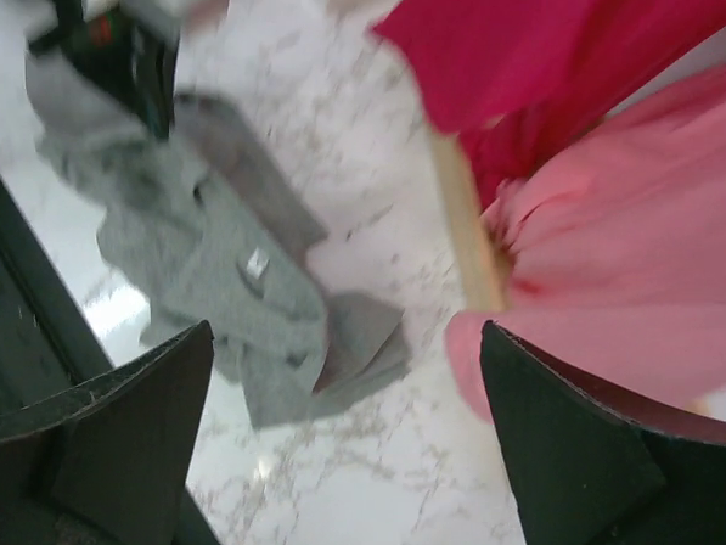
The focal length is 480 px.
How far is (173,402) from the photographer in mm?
113

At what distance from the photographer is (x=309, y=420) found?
1.536ft

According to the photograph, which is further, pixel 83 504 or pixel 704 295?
pixel 704 295

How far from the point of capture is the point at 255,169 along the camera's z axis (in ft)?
1.671

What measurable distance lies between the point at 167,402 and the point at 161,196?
39.1cm

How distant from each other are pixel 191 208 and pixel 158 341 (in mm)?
126

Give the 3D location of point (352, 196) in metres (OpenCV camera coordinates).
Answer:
(-0.013, -0.087, 0.544)

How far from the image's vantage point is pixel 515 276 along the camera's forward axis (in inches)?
19.04

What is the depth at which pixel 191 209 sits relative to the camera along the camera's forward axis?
44.5 cm

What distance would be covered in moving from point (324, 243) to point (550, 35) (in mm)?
302

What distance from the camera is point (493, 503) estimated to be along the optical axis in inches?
19.40

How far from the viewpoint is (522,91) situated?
13.64 inches

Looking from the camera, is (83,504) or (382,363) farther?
(382,363)

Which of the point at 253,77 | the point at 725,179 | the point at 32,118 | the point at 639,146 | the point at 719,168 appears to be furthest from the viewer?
the point at 253,77

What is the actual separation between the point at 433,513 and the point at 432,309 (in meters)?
0.208

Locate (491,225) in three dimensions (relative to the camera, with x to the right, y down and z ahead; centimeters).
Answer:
(13.9, -5.1, 51.7)

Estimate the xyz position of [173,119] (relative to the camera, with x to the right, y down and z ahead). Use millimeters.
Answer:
(-146, -117, 359)

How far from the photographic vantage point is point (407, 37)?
1.122 ft

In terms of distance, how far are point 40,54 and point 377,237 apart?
34.5 cm

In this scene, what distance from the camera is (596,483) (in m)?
0.081

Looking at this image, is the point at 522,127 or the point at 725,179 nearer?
the point at 725,179

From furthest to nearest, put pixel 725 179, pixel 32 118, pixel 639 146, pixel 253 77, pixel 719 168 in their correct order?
pixel 253 77
pixel 32 118
pixel 639 146
pixel 719 168
pixel 725 179

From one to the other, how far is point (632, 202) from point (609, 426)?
1.085ft
